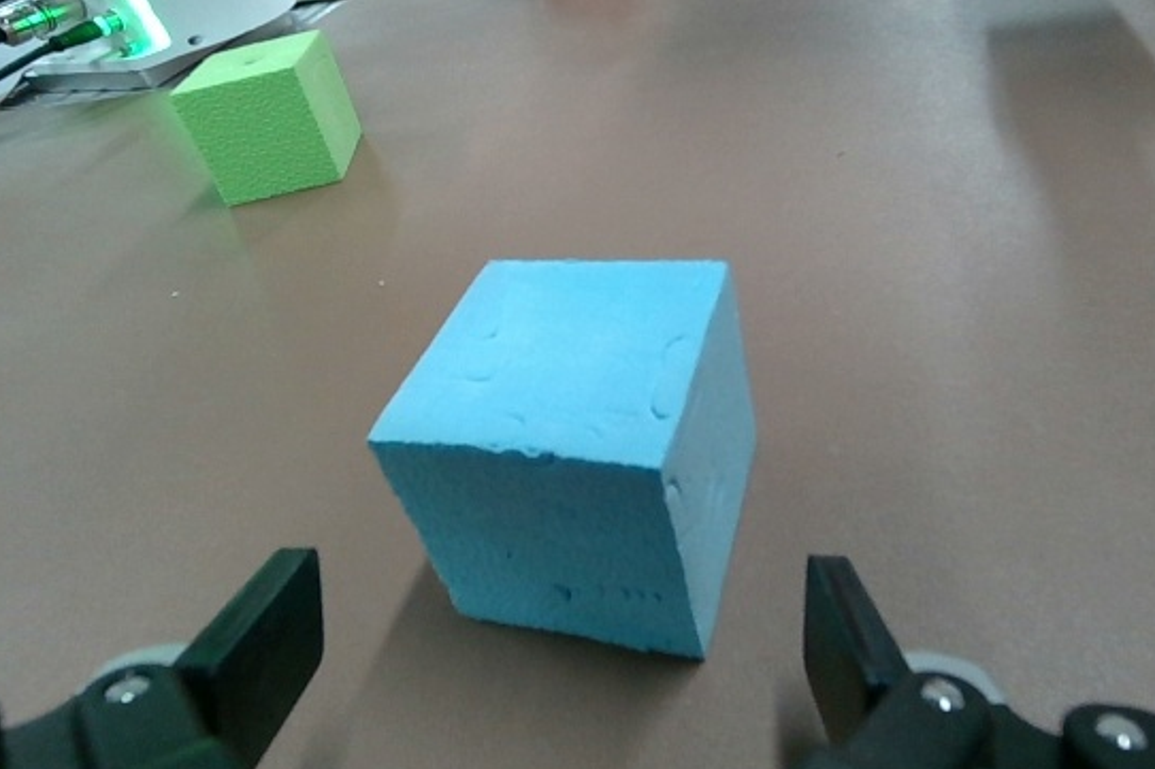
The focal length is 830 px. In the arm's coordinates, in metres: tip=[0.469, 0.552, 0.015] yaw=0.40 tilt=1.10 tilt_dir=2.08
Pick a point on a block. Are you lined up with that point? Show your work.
Block: pixel (565, 439)
Spot straight below the gripper: (571, 571)
Offset right in the image: about 0.007 m
Offset up in the image: about 0.005 m
Image right, in the arm's axes = (cos(yaw), sin(yaw)) = (cos(0.40), sin(0.40)) = (0.921, 0.389)
Image up, in the arm's axes = (-sin(yaw), cos(yaw)) = (-0.389, 0.921)
Move = offset right * image right + offset up * image up = 0.007 * (0.921, 0.389) + 0.005 * (-0.389, 0.921) = (0.005, 0.007) m
Goal = tip + move = (0.469, 0.552) + (0.005, 0.007) = (0.474, 0.559) m
Length of the move = sqrt(0.005^2 + 0.007^2) = 0.009 m
Lined up (within 0.02 m)? 0.009 < 0.02, so yes
